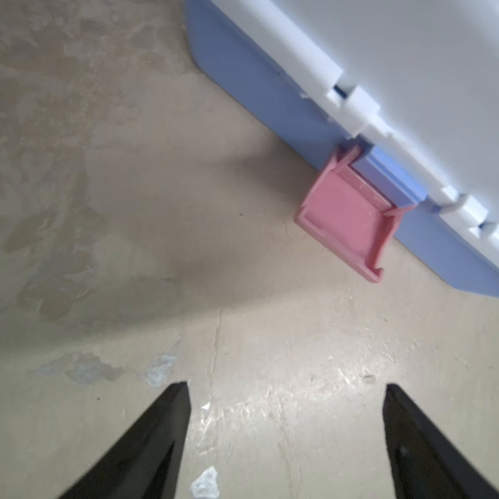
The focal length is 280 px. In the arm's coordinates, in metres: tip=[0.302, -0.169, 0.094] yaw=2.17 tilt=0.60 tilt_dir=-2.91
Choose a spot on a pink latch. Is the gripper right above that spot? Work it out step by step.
Pink latch: at (347, 215)
Going straight down, the gripper lands at: (249, 342)
Offset right in the picture: about 0.040 m
Offset up in the picture: about 0.066 m
Picture right, in the arm's axes = (cos(yaw), sin(yaw)) = (cos(2.17), sin(2.17)) = (-0.564, 0.826)
Picture up, in the arm's axes = (-sin(yaw), cos(yaw)) = (-0.826, -0.564)
Move = offset right * picture right + offset up * picture up = 0.040 * (-0.564, 0.826) + 0.066 * (-0.826, -0.564) = (-0.077, -0.004) m
Target = tip + move = (0.302, -0.169) + (-0.077, -0.004) = (0.225, -0.173) m
Distance to move = sqrt((-0.077)^2 + (-0.004)^2) = 0.077 m
Lined up (within 0.02 m)? 0.077 >= 0.02, so no
